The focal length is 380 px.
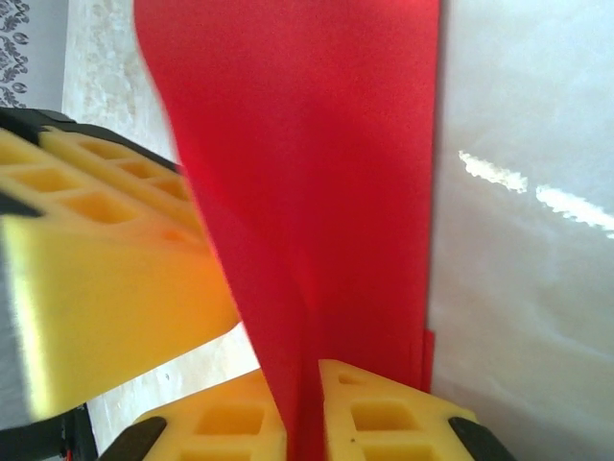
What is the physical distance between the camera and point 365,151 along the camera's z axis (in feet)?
0.290

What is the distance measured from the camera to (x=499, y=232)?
69 mm

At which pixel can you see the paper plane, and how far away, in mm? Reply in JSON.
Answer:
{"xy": [317, 144], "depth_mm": 97}

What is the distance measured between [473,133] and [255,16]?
6.7 centimetres

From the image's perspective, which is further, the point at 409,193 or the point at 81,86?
the point at 81,86

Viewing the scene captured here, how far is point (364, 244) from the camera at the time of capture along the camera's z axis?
0.090m

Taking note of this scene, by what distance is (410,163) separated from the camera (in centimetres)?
8.1

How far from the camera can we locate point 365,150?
0.290 ft

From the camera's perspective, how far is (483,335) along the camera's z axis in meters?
0.071

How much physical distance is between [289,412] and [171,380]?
0.484 ft

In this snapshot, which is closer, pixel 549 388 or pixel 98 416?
pixel 549 388

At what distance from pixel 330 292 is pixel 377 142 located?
3.8cm

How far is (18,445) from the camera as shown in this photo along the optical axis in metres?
0.337

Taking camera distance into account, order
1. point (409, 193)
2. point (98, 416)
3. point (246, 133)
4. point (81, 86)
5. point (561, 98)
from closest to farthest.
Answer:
1. point (561, 98)
2. point (409, 193)
3. point (246, 133)
4. point (98, 416)
5. point (81, 86)

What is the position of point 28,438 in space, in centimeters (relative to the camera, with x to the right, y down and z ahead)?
(-25.5, 18.6, 34.2)

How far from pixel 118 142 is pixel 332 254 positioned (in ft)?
0.216

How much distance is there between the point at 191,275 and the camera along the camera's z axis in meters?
0.068

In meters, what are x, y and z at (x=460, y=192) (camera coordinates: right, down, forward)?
(0.030, -0.008, 0.074)
